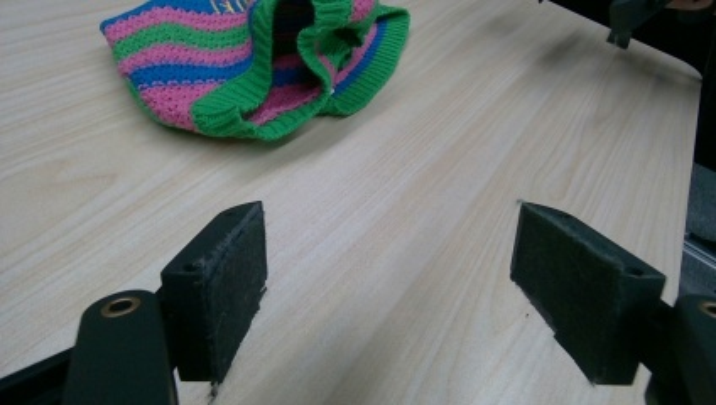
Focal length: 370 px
**Question:** What's the 3D distance the surface at column 352, row 36 to the surface at column 112, row 113? Roughly is fine.
**Answer:** Approximately 14 cm.

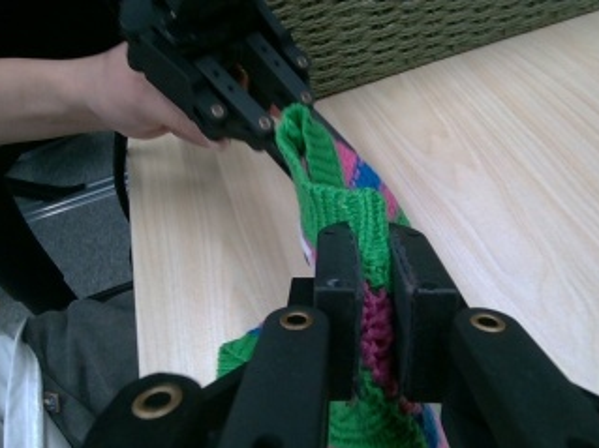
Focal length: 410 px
**Question:** What's the 3D distance the surface at column 177, row 149 to the surface at column 192, row 111? Roughly is fine.
**Answer:** Approximately 18 cm.

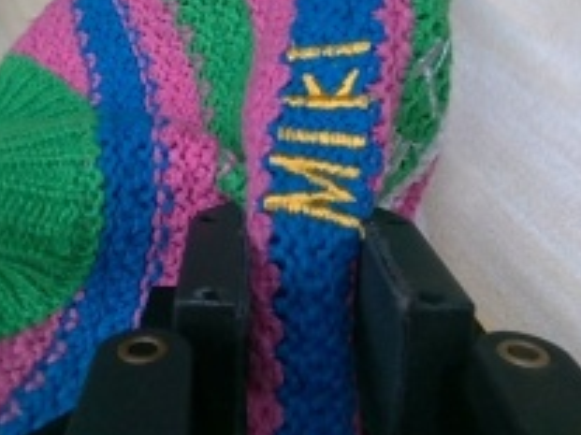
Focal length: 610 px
**Question:** What's the 3D distance the surface at column 411, row 318 to the surface at column 321, row 228? Roughly is fine.
**Answer:** Approximately 2 cm.

